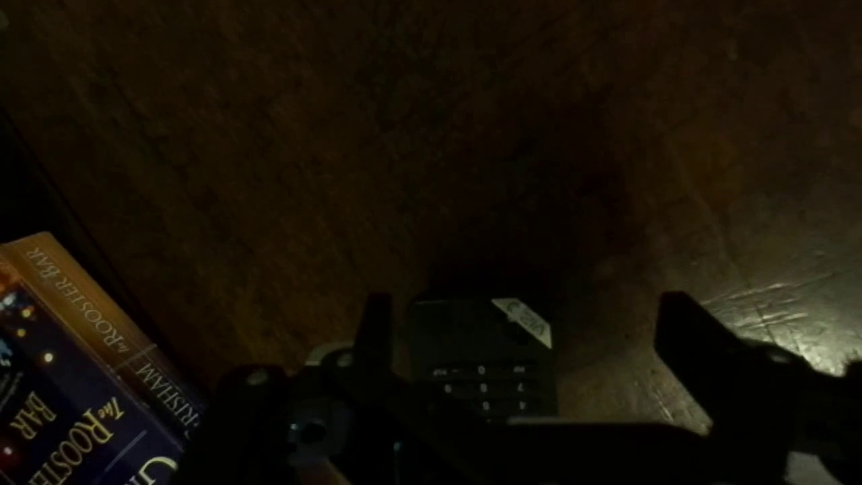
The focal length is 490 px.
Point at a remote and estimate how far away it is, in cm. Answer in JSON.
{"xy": [481, 337], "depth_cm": 18.2}
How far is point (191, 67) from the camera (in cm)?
20.9
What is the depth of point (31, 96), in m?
0.229
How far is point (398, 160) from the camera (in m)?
0.200
